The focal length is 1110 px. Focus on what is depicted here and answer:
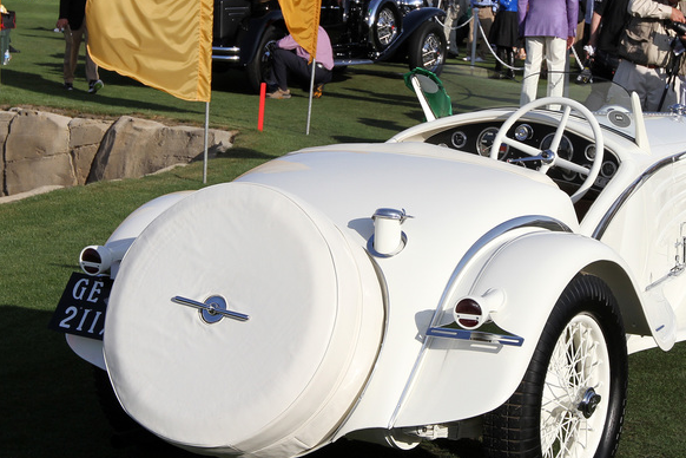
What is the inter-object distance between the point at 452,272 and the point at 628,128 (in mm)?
1728

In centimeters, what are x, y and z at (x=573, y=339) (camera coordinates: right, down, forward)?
(81, 39, 388)

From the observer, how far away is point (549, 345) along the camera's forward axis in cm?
360

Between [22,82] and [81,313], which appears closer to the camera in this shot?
[81,313]

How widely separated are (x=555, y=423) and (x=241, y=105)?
1021 cm

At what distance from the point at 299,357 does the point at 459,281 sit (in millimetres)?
684

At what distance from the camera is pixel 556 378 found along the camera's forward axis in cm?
379

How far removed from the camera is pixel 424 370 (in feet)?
11.9

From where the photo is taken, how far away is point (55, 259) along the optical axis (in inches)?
282

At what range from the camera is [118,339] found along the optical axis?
360 cm

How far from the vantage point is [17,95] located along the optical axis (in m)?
13.6

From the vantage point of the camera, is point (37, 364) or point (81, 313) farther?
point (37, 364)

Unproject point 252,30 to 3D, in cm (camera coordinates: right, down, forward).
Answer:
(-118, -261, 1450)

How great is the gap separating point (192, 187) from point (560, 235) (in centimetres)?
555

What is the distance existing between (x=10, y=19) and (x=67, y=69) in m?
3.32

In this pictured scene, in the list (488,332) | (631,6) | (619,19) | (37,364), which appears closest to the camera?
(488,332)

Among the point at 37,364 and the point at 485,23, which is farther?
the point at 485,23

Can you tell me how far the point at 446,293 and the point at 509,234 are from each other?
406 millimetres

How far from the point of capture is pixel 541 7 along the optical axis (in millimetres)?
11374

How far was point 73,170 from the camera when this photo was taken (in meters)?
12.1

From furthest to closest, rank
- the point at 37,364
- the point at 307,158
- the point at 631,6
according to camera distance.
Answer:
1. the point at 631,6
2. the point at 37,364
3. the point at 307,158

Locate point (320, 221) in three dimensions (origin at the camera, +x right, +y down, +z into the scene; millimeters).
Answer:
(-72, -25, 3524)

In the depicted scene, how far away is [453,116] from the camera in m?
5.24
